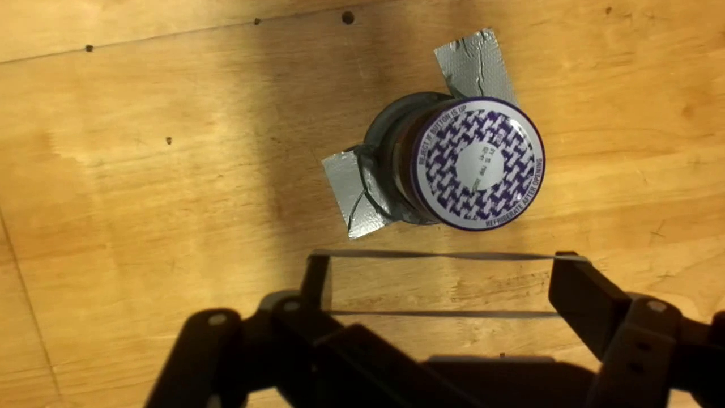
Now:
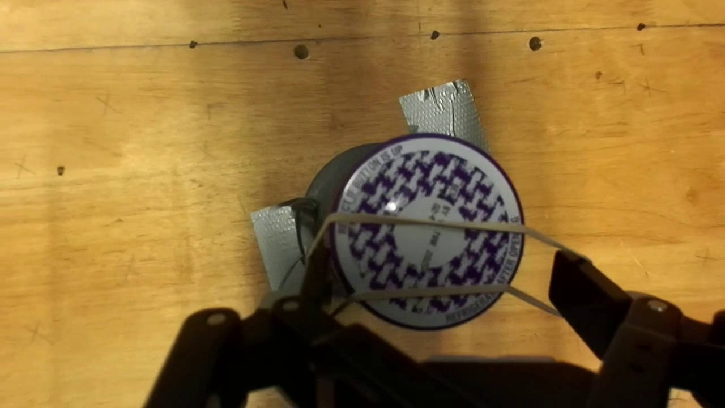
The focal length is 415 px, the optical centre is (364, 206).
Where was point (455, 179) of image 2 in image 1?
[500, 130]
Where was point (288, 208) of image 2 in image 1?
[350, 154]
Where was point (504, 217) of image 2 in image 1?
[531, 158]
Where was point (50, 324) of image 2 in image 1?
[182, 258]
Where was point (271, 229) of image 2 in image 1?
[339, 172]
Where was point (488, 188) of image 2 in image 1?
[522, 137]
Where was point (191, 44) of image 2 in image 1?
[255, 21]
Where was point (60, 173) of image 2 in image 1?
[169, 143]
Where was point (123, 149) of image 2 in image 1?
[214, 118]
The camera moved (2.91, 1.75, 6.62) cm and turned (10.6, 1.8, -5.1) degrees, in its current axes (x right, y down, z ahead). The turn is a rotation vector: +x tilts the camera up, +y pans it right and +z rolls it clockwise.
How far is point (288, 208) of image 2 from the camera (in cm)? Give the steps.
Match in image 1: (350, 154)
Lens distortion: small
Without the rotation = (350, 154) rotated by (-10.6, -1.8, 5.1) degrees = (338, 229)
Parallax in x = 338 - 288 = 50 px
Pixels from centre = 338 - 364 = -26 px
Depth = (focal length * move right - pixels from centre * move ahead) / parallax = (415 * 2.91 - (-26) * 6.62) / 50 = (1207.65 - (-172.12)) / 50 = 1379.77 / 50 = 27.6 cm
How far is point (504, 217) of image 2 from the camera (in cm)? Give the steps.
Match in image 1: (531, 158)
Lens distortion: small
Without the rotation = (531, 158) rotated by (-10.6, -1.8, 5.1) degrees = (516, 249)
Parallax in y = 249 - 217 = 32 px
Pixels from centre = 249 - 206 = 43 px
Depth = (focal length * move down - pixels from centre * move ahead) / parallax = (415 * 1.75 - 43 * 6.62) / 32 = (726.25 - 284.66) / 32 = 441.59 / 32 = 13.8 cm
